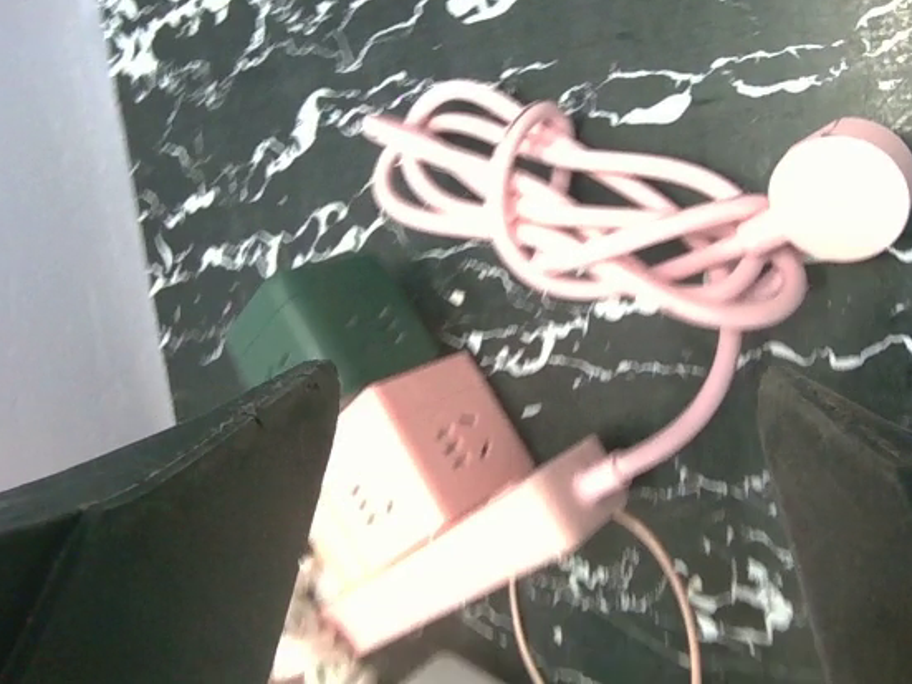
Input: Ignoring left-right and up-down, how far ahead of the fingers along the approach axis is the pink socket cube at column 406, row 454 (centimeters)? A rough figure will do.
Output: Approx. 4cm.
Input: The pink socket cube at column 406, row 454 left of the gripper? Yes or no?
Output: Yes.
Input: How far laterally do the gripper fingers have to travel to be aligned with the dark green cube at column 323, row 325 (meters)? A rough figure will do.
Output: Left by 0.09m.
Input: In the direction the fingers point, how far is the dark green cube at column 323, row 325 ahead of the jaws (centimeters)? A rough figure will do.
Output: Approx. 8cm.
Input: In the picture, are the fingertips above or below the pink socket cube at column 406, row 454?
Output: Above.
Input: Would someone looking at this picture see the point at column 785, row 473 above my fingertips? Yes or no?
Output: No.
